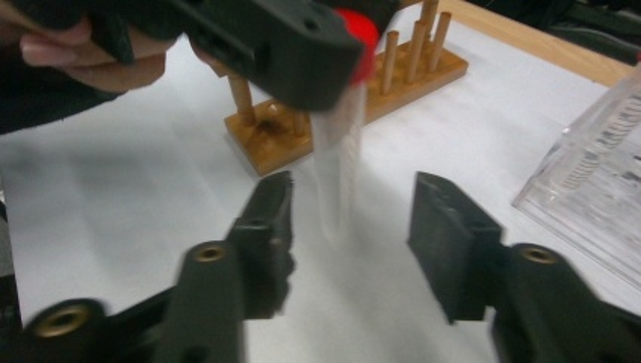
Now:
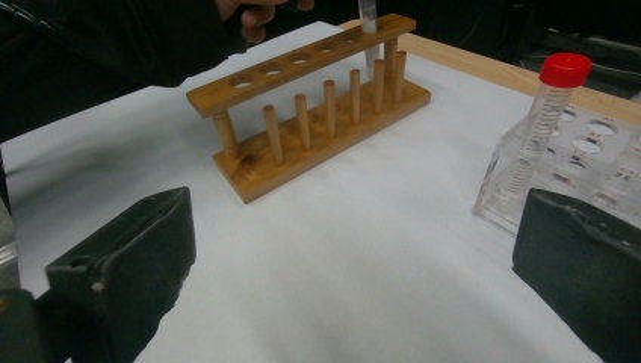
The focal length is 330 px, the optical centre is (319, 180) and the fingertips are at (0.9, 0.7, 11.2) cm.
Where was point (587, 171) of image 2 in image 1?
out of view
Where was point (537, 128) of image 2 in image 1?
[617, 118]
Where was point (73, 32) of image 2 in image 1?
out of view
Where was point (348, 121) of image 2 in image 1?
[377, 90]
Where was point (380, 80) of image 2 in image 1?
[418, 46]
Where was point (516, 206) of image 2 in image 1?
[565, 201]
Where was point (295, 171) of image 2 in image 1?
[316, 144]
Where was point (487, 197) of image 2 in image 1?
[532, 188]
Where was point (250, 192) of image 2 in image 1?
[265, 164]
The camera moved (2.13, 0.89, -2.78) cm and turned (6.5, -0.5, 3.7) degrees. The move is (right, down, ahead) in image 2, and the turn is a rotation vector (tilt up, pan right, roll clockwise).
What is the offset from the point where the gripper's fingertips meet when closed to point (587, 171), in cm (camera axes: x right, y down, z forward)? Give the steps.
Same point in image 1: out of view, so can't triangulate
Estimated depth ≈ 19.4 cm
Right of the camera = (x − centre x) × depth / focal length = (587 − 319) × 19.4 / 330 = 15.8 cm
Down from the camera = (y − centre y) × depth / focal length = (171 − 180) × 19.4 / 330 = -0.5 cm
From the fingertips = (right, down, depth) − fingertips = (15.8, -0.5, 19.4) − (0.9, 0.7, 11.2) = (14.9, -1.2, 8.2) cm
Between the fingers? no
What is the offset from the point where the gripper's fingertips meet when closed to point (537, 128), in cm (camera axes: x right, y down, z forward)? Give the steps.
Same point in image 1: (617, 118)
Lens distortion: small
Corrected for the turn = (617, 118) rotated by (-6.5, 0.5, -3.7) degrees = (613, 137)
Shift in x = 613 − 537 = 76 px
Pixels from centre = 613 − 319 = 294 px
Depth = (focal length × move right − pixels from centre × move ahead) / shift = (330 × 2.13 − 294 × (-2.78)) / 76 = (702.9 − (-817.32)) / 76 = 1520.22 / 76 = 20.0 cm
Right of the camera = (x − centre x) × depth / focal length = (537 − 319) × 20.0 / 330 = 13.2 cm
Down from the camera = (y − centre y) × depth / focal length = (128 − 180) × 20.0 / 330 = -3.2 cm
From the fingertips = (right, down, depth) − fingertips = (13.2, -3.2, 20.0) − (0.9, 0.7, 11.2) = (12.3, -3.9, 8.8) cm
Between the fingers? no
